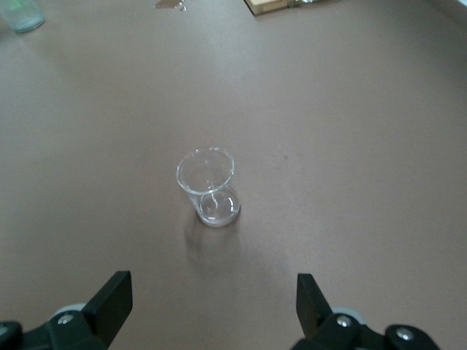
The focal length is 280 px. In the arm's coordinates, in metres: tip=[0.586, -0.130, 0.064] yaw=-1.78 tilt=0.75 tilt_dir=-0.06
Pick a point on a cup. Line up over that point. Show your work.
Cup: pixel (213, 204)
Going straight down, the gripper lands at: (234, 304)
Error right in the image ~ -0.019 m
Error up in the image ~ 0.092 m
Image right, in the arm's axes = (cos(yaw), sin(yaw)) = (cos(-1.78), sin(-1.78)) = (-0.208, -0.978)
Image up, in the arm's axes = (-sin(yaw), cos(yaw)) = (0.978, -0.208)
Move = error right * image right + error up * image up = -0.019 * (-0.208, -0.978) + 0.092 * (0.978, -0.208) = (0.094, -0.001) m
Goal = tip + move = (0.586, -0.130) + (0.094, -0.001) = (0.680, -0.131) m
Distance to move = sqrt(0.094**2 + (-0.001)**2) = 0.094 m
Lined up already (within 0.02 m)? 0.094 >= 0.02, so no
